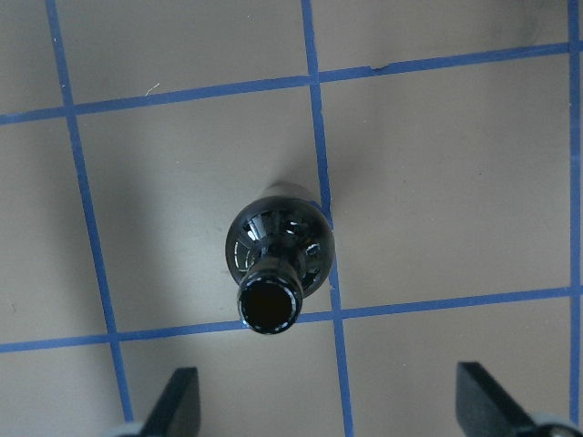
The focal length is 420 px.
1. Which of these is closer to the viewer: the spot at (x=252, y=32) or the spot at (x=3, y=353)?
The spot at (x=252, y=32) is in front.
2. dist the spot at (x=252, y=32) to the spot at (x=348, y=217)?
7.9 inches or so.
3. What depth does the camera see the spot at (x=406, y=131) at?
I'd say 16.1 inches.
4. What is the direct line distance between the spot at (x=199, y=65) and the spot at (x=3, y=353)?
Roughly 14.9 inches in a straight line.
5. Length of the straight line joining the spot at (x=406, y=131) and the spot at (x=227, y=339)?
Somewhere around 11.1 inches.
